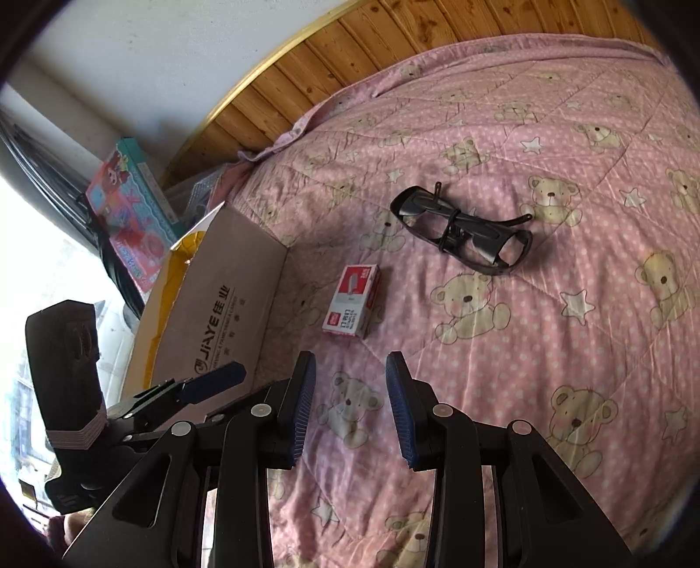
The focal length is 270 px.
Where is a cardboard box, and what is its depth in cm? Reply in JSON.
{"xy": [355, 292], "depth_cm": 25.0}
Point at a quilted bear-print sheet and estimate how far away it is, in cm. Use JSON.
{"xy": [443, 123], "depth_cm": 31.3}
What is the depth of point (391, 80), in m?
0.42
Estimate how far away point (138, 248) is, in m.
0.70
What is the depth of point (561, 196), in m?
0.17
